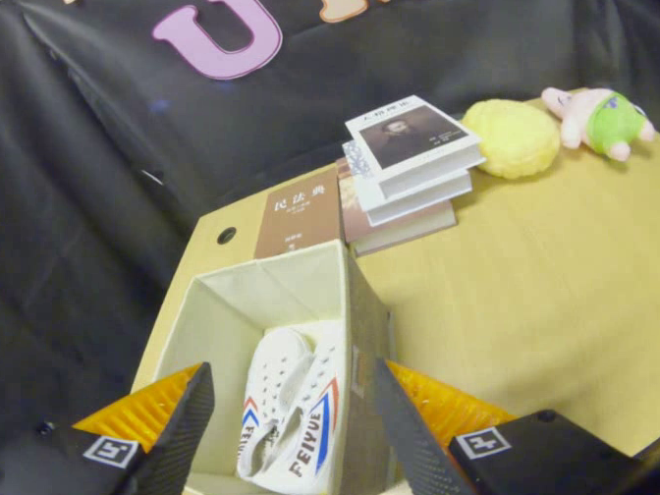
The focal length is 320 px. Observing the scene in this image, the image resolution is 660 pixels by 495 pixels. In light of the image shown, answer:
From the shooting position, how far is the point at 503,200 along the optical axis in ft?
1.479

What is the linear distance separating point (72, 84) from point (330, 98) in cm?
79.9

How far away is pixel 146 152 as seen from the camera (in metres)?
0.840

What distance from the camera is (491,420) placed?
0.285ft

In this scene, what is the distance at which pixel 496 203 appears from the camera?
454mm

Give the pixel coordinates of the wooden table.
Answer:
(573, 293)

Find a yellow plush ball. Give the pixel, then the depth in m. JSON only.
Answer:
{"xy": [514, 137], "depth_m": 0.408}

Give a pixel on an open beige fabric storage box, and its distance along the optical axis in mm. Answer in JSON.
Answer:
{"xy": [248, 302], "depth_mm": 406}

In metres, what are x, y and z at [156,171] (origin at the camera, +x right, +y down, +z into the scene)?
(-0.552, -0.285, 0.905)

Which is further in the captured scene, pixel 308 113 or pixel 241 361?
pixel 308 113

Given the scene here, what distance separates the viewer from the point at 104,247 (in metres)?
0.741

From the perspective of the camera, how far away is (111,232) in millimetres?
774

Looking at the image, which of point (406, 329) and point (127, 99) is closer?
point (406, 329)

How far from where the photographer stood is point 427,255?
45.0 cm

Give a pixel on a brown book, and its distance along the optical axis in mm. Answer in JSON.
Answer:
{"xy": [298, 220], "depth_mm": 586}

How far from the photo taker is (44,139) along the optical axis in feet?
1.886

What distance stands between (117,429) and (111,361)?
81.7 centimetres

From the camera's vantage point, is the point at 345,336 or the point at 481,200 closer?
the point at 345,336

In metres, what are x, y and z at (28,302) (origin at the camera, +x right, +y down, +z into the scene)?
(-0.694, 0.151, 0.494)

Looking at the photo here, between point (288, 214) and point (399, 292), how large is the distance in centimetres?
29.0

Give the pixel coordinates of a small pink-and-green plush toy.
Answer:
[603, 120]

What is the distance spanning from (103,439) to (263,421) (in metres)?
0.274
